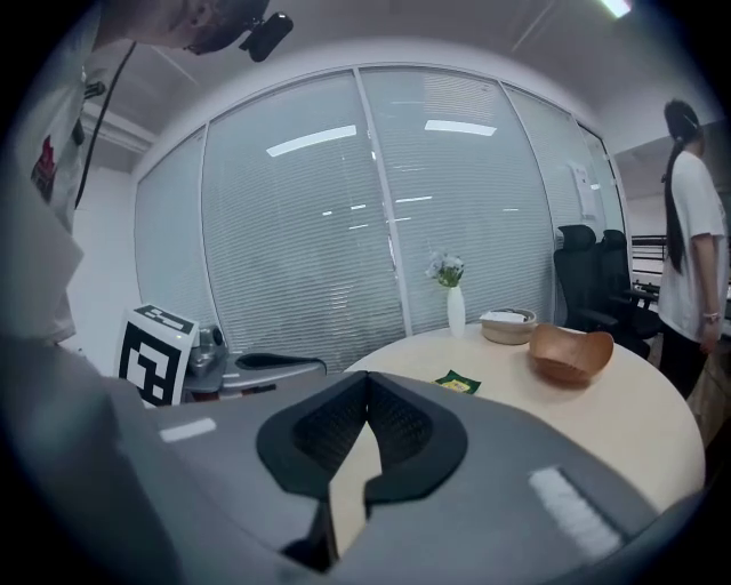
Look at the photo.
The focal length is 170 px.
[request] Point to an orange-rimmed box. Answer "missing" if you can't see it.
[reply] missing
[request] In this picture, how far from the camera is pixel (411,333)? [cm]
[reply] 85.0
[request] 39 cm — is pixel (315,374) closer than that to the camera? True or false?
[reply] true
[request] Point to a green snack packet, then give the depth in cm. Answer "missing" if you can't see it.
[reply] (459,383), 40.2 cm
